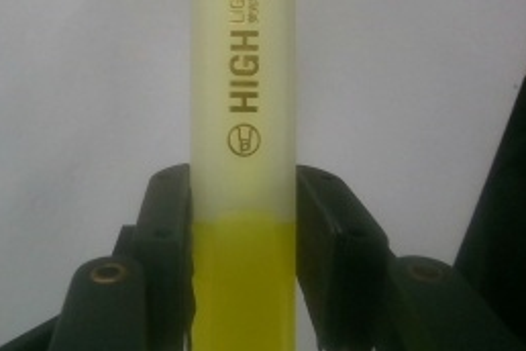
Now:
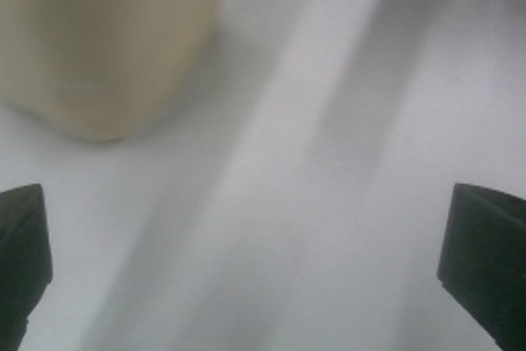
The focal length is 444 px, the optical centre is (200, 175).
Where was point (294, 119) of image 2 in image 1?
out of view
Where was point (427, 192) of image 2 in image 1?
[425, 16]
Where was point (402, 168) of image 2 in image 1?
[410, 0]
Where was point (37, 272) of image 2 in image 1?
on the gripper
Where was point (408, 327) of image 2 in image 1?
[409, 85]
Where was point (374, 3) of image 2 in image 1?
out of view
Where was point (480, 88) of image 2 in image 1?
out of view
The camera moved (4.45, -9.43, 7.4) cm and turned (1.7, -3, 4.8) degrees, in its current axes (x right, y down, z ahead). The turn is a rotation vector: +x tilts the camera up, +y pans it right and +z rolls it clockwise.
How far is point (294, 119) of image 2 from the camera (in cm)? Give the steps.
In image 1: out of view, so can't triangulate
Depth: about 16.7 cm
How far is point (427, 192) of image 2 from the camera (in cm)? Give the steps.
In image 1: (425, 16)
Lens distortion: small
Corrected for the turn = (425, 16) rotated by (-1.7, 3, -4.8) degrees = (438, 7)
Parallax in y = 7 - 192 = -185 px
Pixels from centre = 7 - 175 = -168 px
Depth = (focal length * move down - pixels from centre * move ahead) / parallax = (444 * (-9.43) - (-168) * 7.4) / (-185) = (-4186.92 - (-1243.2)) / (-185) = -2943.72 / (-185) = 15.9 cm
